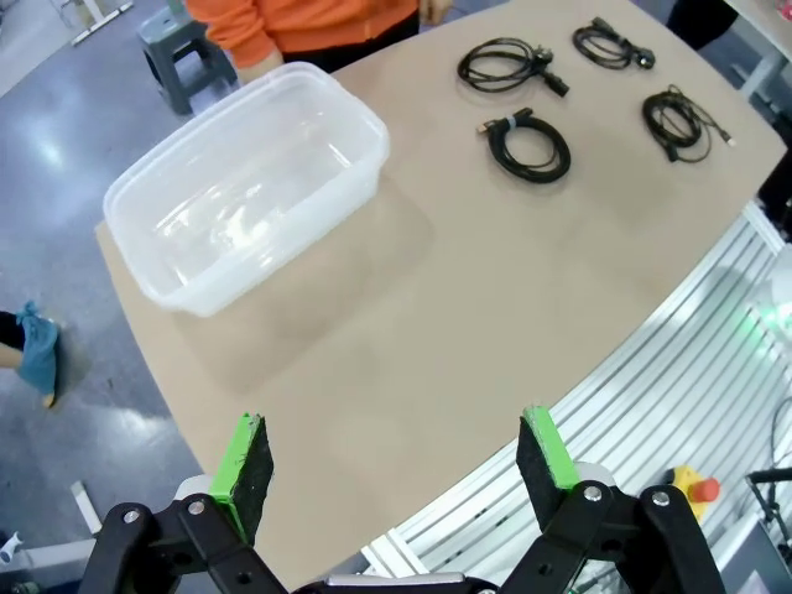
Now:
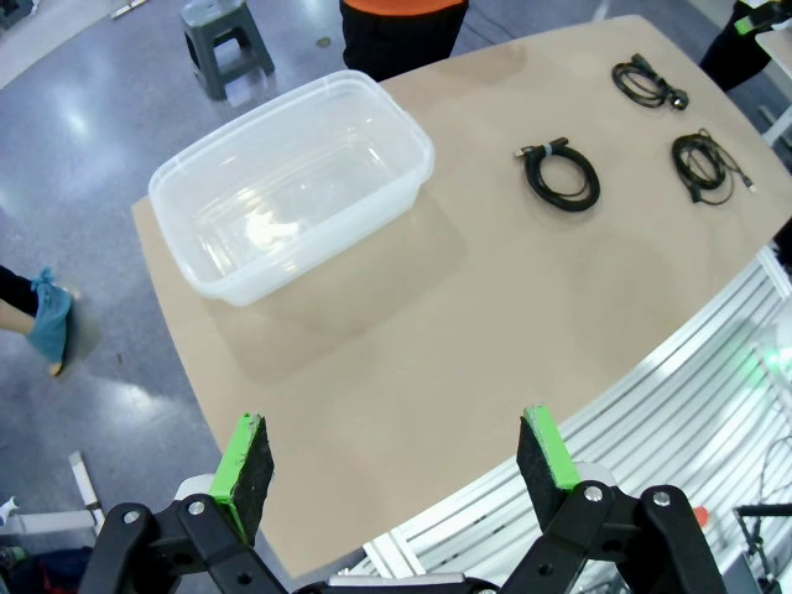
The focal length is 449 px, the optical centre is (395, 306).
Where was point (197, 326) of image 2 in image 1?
[166, 341]
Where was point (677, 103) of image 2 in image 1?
[643, 62]
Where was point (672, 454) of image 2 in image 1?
[676, 426]
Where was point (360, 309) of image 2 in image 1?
[329, 307]
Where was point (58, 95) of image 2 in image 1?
[28, 127]
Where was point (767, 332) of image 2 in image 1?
[762, 289]
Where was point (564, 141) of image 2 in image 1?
[528, 112]
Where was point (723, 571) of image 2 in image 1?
[741, 541]
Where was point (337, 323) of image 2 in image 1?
[306, 323]
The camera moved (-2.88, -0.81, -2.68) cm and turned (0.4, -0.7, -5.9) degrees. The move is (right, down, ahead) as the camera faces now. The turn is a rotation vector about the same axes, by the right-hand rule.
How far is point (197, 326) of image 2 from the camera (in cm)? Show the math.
Match in image 1: (166, 341)
Lens distortion: too large to triangulate
Depth by eye ≈ 56.1 cm
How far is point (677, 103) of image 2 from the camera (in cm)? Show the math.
Match in image 1: (643, 62)
Lens distortion: too large to triangulate
Depth by eye ≈ 69.3 cm
